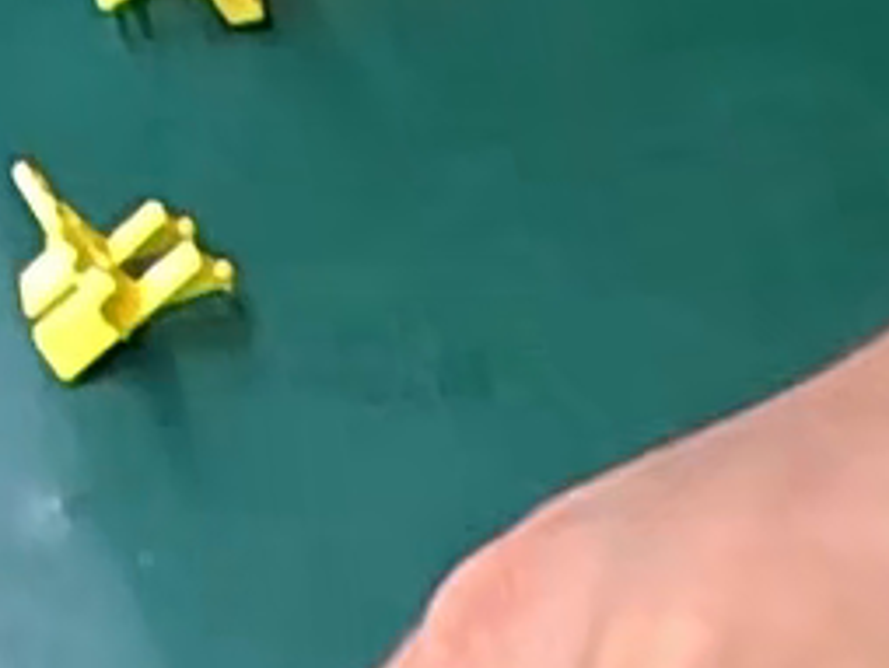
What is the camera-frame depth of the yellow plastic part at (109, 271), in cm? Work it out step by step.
Edges: (18, 274), (237, 274)
Real span across the view: about 3.3 cm
Span in pixels = 237 - 18 = 219 px
Focal length: about 2230 px
Depth = focal length * real span / span in pixels = 2230 * 3.3 / 219 = 33.6 cm
